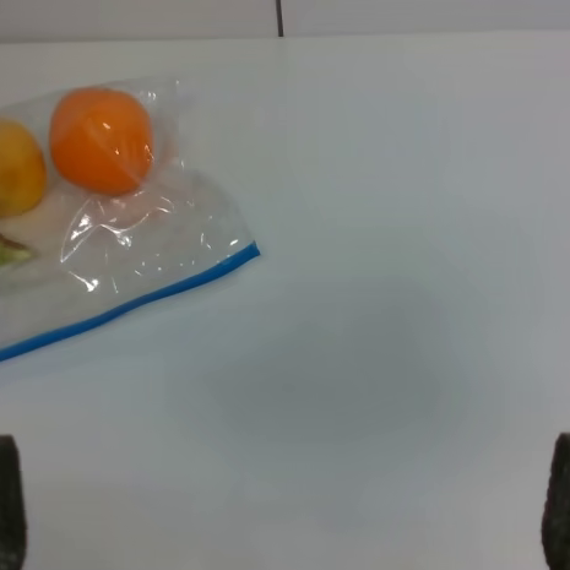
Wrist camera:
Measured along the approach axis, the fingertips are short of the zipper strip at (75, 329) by 32.8 cm.
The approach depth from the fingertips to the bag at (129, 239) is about 39.3 cm.
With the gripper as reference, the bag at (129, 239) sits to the left.
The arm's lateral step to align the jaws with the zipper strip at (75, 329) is 10.8 cm to the left.
